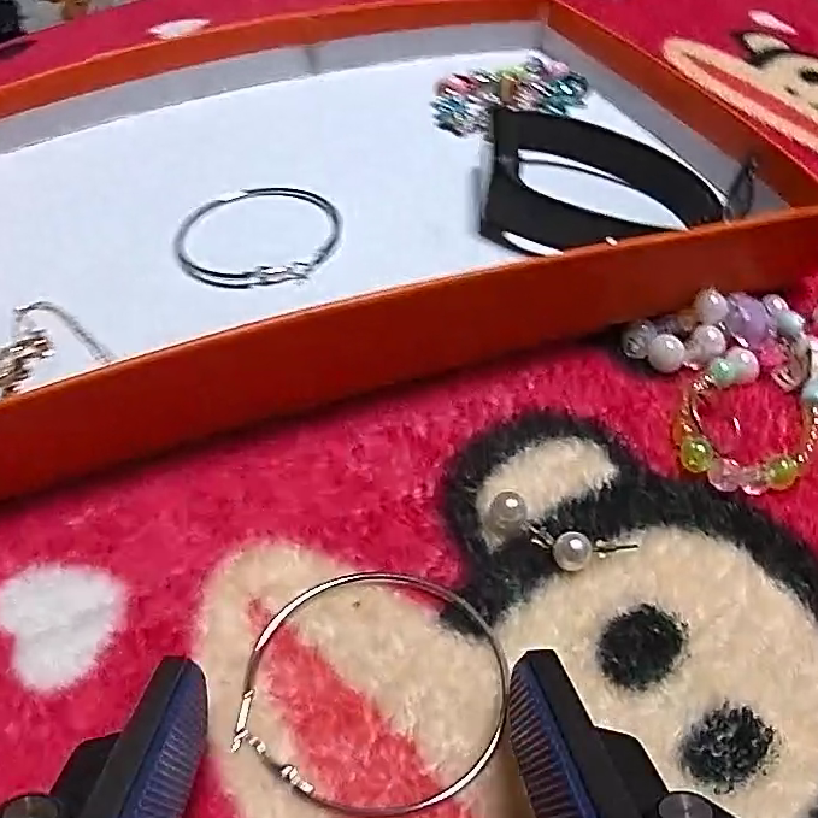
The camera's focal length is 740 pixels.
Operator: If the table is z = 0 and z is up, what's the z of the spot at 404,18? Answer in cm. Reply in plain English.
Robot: Its height is 2.1 centimetres.
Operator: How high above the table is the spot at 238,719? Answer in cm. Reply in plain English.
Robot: Its height is 0.0 centimetres.
